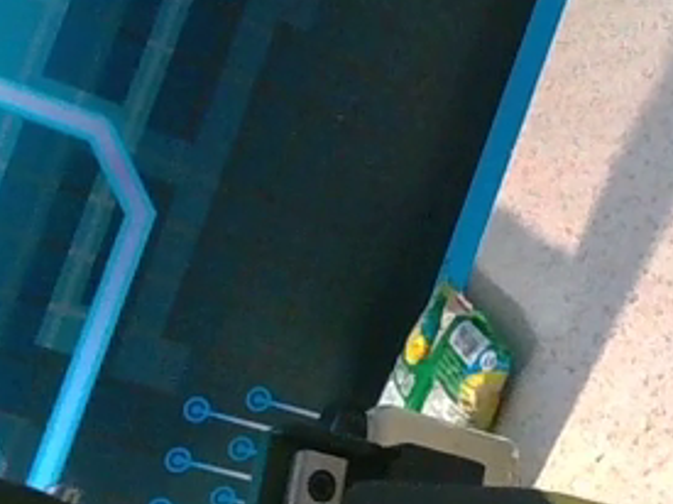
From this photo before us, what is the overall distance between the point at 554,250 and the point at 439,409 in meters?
0.12

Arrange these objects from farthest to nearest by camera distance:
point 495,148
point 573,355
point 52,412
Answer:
point 495,148, point 52,412, point 573,355

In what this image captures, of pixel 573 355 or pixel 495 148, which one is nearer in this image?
pixel 573 355

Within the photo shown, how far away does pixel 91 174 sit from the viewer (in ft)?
2.10

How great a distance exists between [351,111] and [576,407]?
29.1 centimetres

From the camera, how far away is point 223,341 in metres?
0.68

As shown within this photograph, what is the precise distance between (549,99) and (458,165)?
11.0cm

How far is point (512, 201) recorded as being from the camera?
619mm

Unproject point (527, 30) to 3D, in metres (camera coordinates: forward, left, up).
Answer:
(0.706, -0.144, 0.167)

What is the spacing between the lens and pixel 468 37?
2.295ft

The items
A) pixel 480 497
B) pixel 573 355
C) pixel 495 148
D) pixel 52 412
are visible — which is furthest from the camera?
pixel 495 148

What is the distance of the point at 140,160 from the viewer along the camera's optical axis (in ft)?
2.12

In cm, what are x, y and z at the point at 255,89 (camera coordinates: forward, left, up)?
(66.0, 5.3, 11.1)

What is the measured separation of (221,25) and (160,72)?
0.05m

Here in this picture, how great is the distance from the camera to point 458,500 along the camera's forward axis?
140mm

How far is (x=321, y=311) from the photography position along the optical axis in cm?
69.2

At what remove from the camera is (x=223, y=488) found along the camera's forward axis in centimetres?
68.7

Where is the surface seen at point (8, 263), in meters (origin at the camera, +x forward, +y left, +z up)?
(0.632, 0.205, -0.007)

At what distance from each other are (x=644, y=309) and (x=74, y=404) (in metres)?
0.38

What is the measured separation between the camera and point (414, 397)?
1.961ft

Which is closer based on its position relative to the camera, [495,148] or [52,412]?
[52,412]

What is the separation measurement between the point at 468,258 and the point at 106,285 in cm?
24.4
